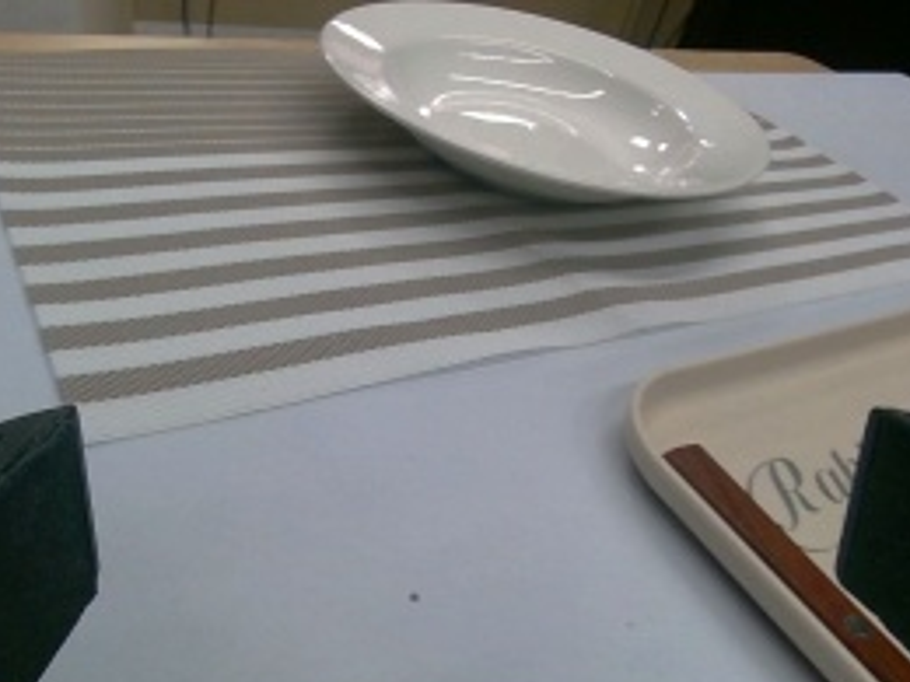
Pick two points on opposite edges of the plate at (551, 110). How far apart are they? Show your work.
Real span ≈ 20.0 cm
Opposite edges: (321, 45), (762, 171)
Apparent span = √((762 − 321)² + (171 − 45)²) = 459 px
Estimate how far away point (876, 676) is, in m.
0.166
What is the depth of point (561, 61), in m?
0.415
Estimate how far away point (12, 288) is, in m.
0.232
